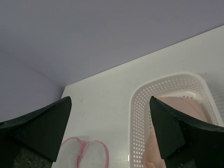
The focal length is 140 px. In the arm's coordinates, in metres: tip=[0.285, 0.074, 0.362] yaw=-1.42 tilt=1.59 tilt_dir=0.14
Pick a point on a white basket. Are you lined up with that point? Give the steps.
White basket: at (140, 115)
Spot straight below the gripper: (192, 160)
Gap right in the image ≈ -0.115 m
Gap up in the image ≈ 0.153 m
Image right, in the arm's axes = (cos(yaw), sin(yaw)) = (cos(-1.42), sin(-1.42)) = (0.150, -0.989)
Image up, in the arm's axes = (-sin(yaw), cos(yaw)) = (0.989, 0.150)
Move = gap right × image right + gap up × image up = -0.115 × (0.150, -0.989) + 0.153 × (0.989, 0.150) = (0.134, 0.137) m
New position = tip + move = (0.285, 0.074) + (0.134, 0.137) = (0.419, 0.211) m
Length of the move = √(0.134² + 0.137²) = 0.192 m
Lined up (within 0.02 m)? 0.192 ≥ 0.02, so no
